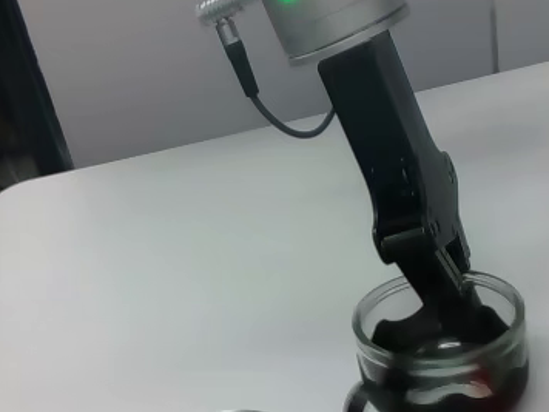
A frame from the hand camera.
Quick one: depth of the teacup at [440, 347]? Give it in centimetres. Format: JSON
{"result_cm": 39.3}
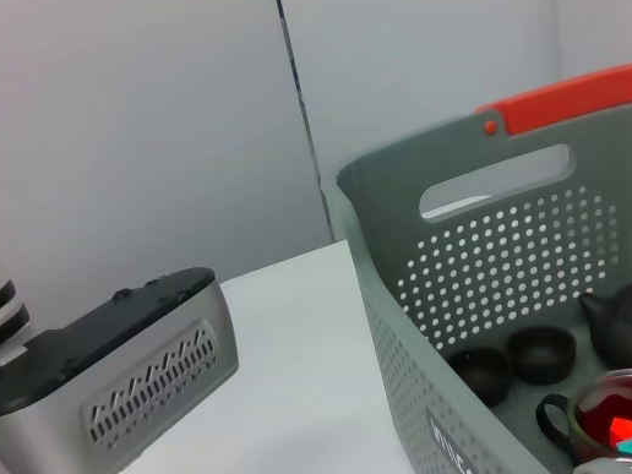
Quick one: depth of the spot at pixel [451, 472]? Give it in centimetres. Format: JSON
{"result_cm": 35.4}
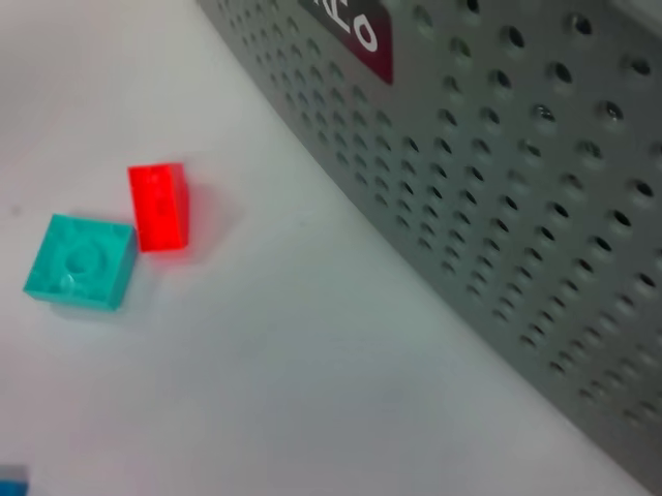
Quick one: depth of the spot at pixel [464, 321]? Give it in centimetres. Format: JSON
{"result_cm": 21.8}
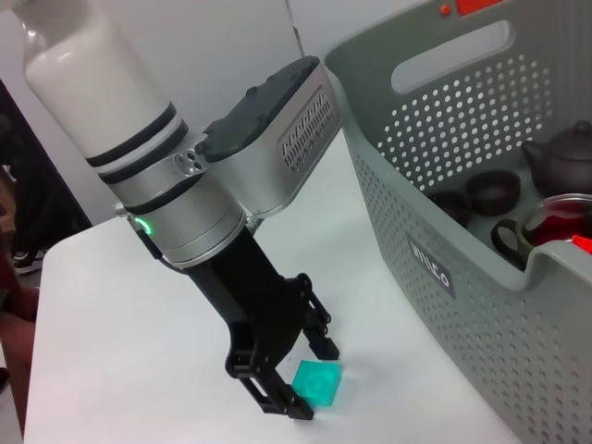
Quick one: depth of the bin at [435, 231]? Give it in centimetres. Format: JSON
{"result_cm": 28.6}
